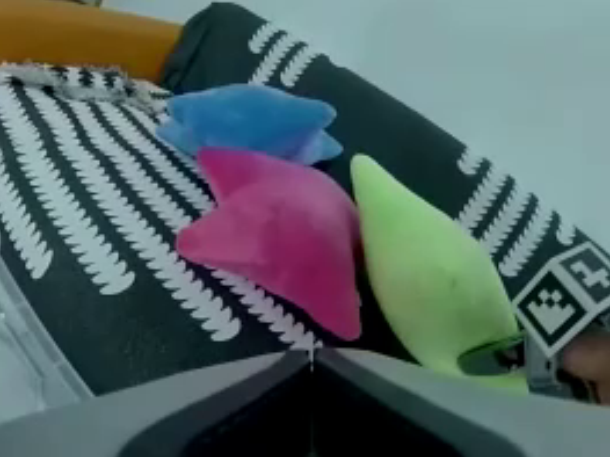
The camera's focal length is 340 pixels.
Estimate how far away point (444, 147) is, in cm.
76.6
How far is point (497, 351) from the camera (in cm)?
32.1
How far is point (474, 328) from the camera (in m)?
0.371
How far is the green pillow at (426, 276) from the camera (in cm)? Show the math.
True span ≈ 14.5 cm
Edge pixels: (378, 301), (484, 248)
Span in pixels = √((484 − 378)² + (301 − 248)²) = 119 px
Distance from the camera = focal length × true span ÷ span in pixels = 340 × 14.5 ÷ 119 = 41.4 cm
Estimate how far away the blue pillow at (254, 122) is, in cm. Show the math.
True span ≈ 26.1 cm
Edge pixels: (166, 117), (330, 127)
Span in pixels = √((330 − 166)² + (127 − 117)²) = 164 px
Distance from the camera = focal length × true span ÷ span in pixels = 340 × 26.1 ÷ 164 = 54.1 cm
